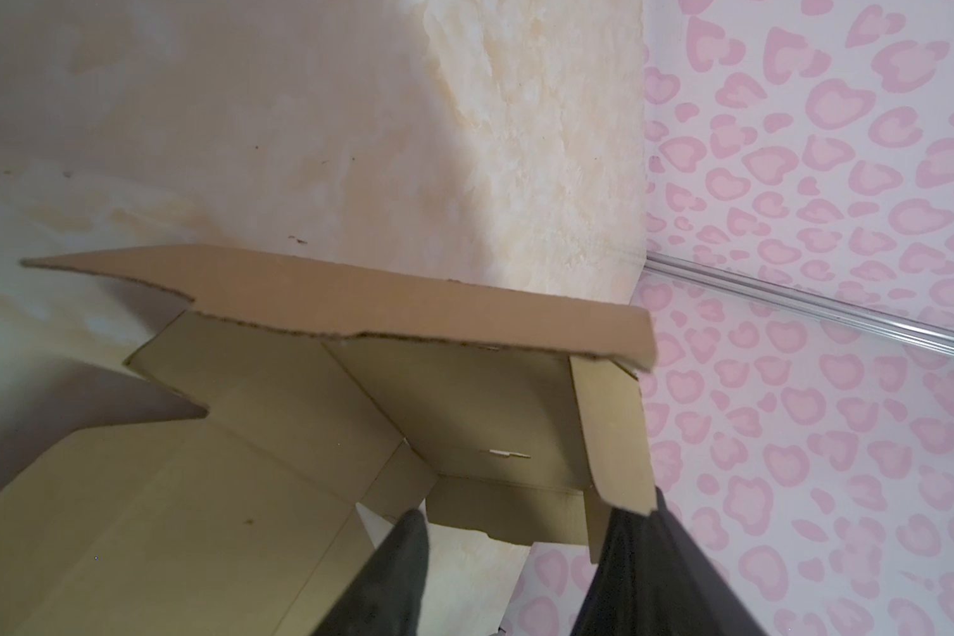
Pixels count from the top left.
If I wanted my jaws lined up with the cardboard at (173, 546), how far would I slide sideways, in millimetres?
left by 149 mm

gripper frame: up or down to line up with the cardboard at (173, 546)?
down

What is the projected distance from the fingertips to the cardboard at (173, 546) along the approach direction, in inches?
2.1 in

